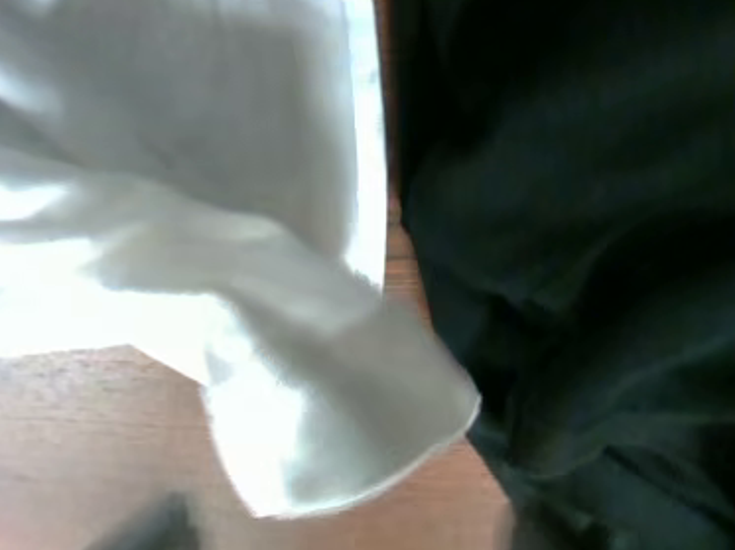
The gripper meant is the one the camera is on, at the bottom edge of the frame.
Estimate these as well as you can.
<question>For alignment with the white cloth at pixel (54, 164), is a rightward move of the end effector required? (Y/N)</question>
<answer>N</answer>
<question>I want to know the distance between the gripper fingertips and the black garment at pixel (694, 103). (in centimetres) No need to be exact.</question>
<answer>10 centimetres</answer>
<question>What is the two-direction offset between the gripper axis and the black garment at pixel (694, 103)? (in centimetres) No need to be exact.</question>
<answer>right: 7 centimetres and up: 5 centimetres</answer>
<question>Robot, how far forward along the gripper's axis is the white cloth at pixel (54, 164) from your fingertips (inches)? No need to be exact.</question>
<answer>4 inches</answer>
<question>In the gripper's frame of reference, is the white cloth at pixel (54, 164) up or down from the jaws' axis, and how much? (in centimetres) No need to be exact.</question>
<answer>up: 3 centimetres</answer>
